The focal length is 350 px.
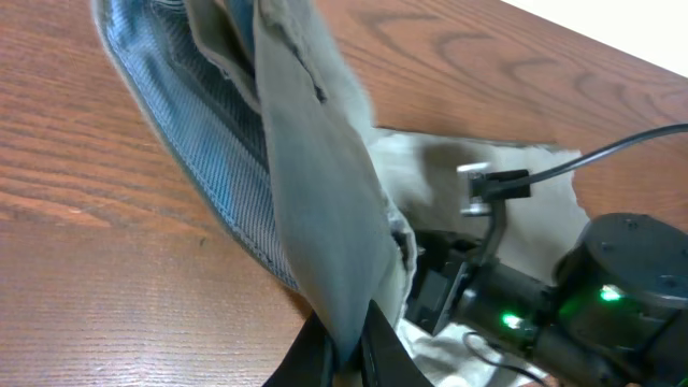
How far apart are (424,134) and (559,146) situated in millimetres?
218

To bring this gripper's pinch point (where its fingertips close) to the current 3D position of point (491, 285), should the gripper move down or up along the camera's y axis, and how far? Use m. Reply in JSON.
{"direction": "down", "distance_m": 0.030}

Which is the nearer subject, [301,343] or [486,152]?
[301,343]

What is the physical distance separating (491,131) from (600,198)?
199 millimetres

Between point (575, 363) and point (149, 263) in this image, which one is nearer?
point (575, 363)

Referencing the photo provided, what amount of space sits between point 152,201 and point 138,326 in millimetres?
94

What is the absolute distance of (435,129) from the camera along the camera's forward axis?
39.2 cm

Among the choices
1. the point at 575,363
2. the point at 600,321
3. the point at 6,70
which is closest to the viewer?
the point at 600,321

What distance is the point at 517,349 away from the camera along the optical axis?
0.237m

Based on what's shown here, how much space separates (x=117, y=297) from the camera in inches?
10.05

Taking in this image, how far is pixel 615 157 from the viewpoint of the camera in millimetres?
507

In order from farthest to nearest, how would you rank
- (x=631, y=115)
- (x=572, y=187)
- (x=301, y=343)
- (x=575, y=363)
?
(x=631, y=115), (x=572, y=187), (x=575, y=363), (x=301, y=343)

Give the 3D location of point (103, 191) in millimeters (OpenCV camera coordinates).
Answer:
(-185, -2, 263)

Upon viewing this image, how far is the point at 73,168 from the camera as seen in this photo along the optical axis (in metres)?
0.259

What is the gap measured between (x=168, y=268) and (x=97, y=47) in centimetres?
18.7

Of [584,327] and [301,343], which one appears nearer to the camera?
[301,343]

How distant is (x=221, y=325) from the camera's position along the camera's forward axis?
10.94 inches

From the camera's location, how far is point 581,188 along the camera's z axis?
46.6 cm

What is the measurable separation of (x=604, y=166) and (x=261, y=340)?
511 millimetres

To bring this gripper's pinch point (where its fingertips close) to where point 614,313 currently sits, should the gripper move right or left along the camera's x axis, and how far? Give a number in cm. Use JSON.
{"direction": "right", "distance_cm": 13.6}

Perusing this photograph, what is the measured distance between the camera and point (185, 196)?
11.20 inches

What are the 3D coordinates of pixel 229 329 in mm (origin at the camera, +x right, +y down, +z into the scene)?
(-94, 109, 279)

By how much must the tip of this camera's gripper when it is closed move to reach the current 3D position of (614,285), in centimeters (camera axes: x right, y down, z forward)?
(13.1, 1.1, 7.2)

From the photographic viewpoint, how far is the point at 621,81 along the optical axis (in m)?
0.549

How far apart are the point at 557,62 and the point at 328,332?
565 mm

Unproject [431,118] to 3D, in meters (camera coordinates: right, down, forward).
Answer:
(0.096, -0.085, 0.393)

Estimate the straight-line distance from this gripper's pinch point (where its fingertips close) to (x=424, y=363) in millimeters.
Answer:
261
